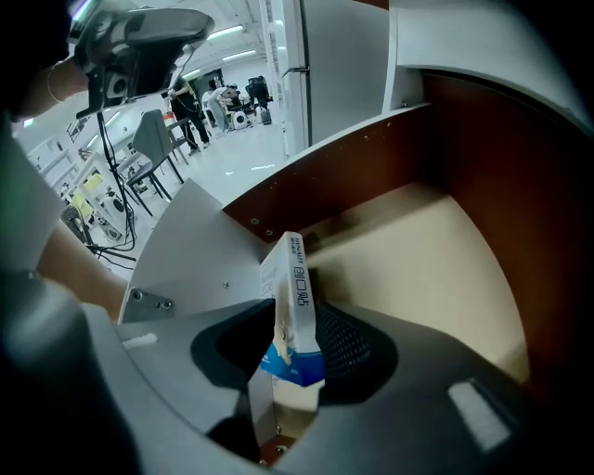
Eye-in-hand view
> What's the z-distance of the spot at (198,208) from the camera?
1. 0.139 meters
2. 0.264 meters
1
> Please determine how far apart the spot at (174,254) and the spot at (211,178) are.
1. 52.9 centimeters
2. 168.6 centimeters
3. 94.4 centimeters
2
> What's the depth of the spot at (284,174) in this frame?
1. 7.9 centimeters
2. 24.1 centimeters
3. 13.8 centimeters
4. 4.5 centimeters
3
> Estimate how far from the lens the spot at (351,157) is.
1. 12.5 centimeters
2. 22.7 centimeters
1
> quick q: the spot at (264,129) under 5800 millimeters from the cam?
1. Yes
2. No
1
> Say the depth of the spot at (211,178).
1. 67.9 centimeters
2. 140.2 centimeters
2
